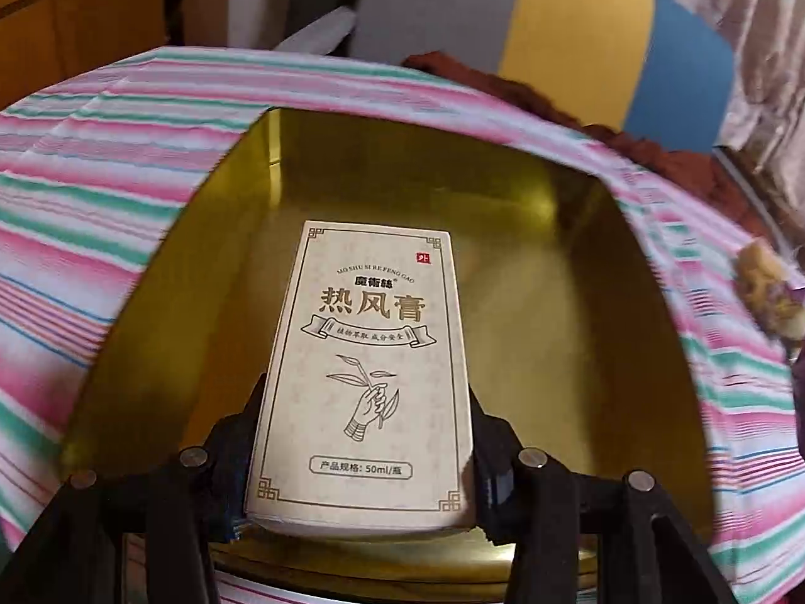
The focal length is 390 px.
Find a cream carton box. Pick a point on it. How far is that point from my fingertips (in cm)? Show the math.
Where the fingertips would meet: at (360, 379), depth ≈ 13.1 cm
Cream carton box: at (364, 426), depth ≈ 8.5 cm
Forward = object depth - fingertip depth = 8.5 - 13.1 = -4.6 cm
Right of the fingertips ≈ 0.1 cm
Down from the fingertips ≈ -0.1 cm
Total distance = √(forward² + right² + down²) = √((-4.6)² + 0.1² + (-0.1)²) = 4.6 cm
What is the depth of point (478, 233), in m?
0.261
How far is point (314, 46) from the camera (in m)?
0.565
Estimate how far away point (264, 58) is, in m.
0.449
